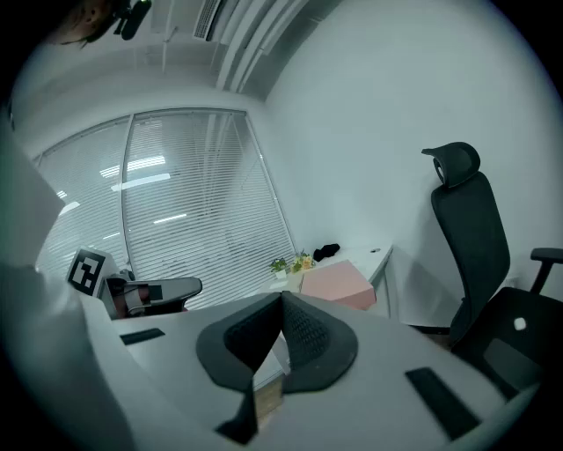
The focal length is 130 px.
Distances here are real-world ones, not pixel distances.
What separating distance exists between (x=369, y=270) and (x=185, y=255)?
99.1 centimetres

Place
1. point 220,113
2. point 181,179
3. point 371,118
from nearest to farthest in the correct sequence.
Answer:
1. point 371,118
2. point 181,179
3. point 220,113

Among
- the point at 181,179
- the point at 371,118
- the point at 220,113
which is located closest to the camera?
the point at 371,118

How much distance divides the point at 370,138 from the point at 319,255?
909 mm

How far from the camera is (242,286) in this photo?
808 mm

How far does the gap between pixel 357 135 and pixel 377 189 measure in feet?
1.25

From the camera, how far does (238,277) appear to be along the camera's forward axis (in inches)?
32.06

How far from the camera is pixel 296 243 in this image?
1058 mm

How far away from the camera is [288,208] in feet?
3.62

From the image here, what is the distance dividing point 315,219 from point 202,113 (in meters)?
1.48

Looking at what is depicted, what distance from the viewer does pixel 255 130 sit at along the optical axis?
114.2 cm

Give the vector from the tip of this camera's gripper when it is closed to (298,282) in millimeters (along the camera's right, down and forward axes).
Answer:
(83, 208, 474)

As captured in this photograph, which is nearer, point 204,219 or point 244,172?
point 204,219

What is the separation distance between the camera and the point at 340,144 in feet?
2.67

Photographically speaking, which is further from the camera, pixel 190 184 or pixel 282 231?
pixel 282 231

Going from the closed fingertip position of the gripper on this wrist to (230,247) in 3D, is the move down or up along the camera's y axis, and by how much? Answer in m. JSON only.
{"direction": "down", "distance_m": 0.096}

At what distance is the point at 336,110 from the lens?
0.74m

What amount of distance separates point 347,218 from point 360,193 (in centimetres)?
20.9

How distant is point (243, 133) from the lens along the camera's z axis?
1.10 meters

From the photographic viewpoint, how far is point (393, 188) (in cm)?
63.3

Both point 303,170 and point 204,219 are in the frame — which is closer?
point 204,219

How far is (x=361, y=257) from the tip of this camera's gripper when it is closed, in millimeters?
790

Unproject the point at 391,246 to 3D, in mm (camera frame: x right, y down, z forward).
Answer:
(662, 127, 673)

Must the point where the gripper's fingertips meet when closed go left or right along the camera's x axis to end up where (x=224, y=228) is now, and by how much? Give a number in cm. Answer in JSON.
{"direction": "left", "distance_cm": 37.6}

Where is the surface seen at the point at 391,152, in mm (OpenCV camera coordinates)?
(630, -416, 579)

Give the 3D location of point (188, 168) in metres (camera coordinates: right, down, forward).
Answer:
(-0.665, -0.403, 0.792)

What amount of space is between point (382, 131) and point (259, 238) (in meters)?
1.07
